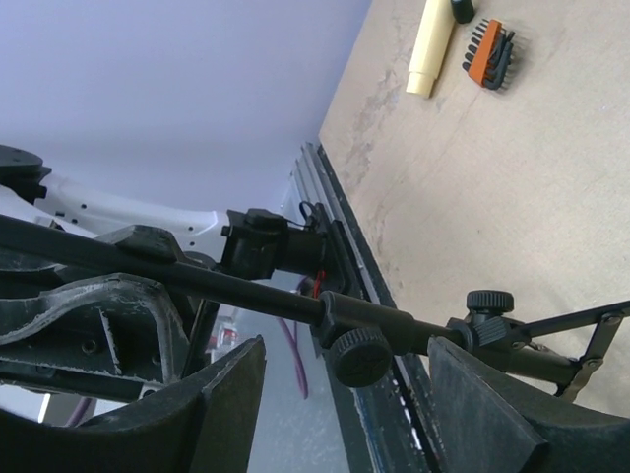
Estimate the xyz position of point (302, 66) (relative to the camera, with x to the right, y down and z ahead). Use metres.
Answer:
(-0.020, -0.288, 0.730)

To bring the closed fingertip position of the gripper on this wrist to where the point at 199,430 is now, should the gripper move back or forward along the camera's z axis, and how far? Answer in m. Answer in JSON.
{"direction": "back", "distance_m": 0.067}

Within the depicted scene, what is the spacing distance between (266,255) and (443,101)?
27.8 centimetres

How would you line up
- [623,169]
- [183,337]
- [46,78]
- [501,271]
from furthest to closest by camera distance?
1. [46,78]
2. [501,271]
3. [623,169]
4. [183,337]

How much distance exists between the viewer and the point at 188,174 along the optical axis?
32.01 inches

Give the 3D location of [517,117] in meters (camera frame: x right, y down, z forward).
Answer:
(0.157, -0.092, 0.319)

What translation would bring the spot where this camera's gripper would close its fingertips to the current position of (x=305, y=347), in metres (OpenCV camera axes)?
(-0.023, 0.118, 0.459)

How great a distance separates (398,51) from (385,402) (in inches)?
16.68

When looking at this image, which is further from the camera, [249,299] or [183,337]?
[183,337]

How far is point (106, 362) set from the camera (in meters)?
0.19

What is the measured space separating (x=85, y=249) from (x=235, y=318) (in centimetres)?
94.7

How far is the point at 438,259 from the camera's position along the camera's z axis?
0.38 meters

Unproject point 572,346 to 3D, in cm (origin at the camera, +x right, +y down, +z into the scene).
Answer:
(15.1, 6.5, 23.7)

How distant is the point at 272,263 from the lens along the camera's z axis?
561mm

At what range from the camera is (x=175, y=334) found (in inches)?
6.79

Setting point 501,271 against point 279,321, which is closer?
point 501,271

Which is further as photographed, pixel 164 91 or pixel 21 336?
pixel 164 91

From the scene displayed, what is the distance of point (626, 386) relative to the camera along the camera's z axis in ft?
0.67

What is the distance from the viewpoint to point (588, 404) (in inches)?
8.70

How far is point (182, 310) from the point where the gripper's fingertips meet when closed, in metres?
0.07

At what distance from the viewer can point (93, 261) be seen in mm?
139

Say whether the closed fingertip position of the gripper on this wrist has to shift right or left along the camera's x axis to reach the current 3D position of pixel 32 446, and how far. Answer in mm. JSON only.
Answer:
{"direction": "left", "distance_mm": 38}

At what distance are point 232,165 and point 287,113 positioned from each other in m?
0.14

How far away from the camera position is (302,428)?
0.56 meters

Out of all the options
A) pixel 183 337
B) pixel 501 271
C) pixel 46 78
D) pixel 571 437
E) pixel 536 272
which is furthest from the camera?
pixel 46 78

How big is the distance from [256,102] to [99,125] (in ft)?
0.85

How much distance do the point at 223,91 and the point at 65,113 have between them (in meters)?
0.25
